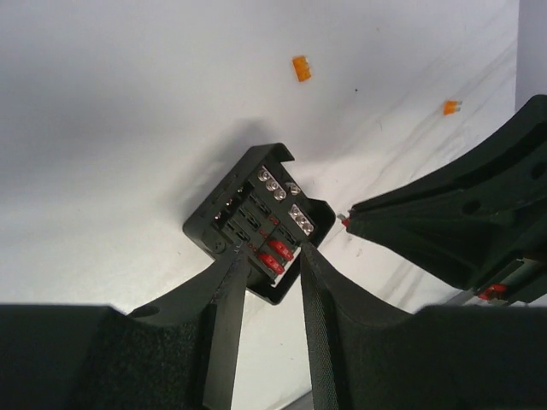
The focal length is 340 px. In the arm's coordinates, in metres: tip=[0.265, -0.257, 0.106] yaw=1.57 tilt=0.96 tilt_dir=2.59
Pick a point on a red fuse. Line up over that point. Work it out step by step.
Red fuse: at (278, 245)
Spot straight below the gripper: (192, 225)
Offset right in the picture ≈ 0.061 m
Offset up in the picture ≈ -0.020 m
Picture right, in the arm's axes = (cos(yaw), sin(yaw)) = (cos(1.57), sin(1.57)) = (0.001, 1.000)
Picture up, in the arm's axes = (-sin(yaw), cos(yaw)) = (-1.000, 0.001)
Move = offset right × picture right + offset up × picture up = 0.061 × (0.001, 1.000) + (-0.020) × (-1.000, 0.001) = (0.020, 0.061) m
New position = tip + move = (0.265, -0.257) + (0.020, 0.061) = (0.285, -0.196) m
Distance to move = √(0.020² + 0.061²) = 0.064 m
Lined up before the move (within 0.02 m)? 0.064 ≥ 0.02, so no
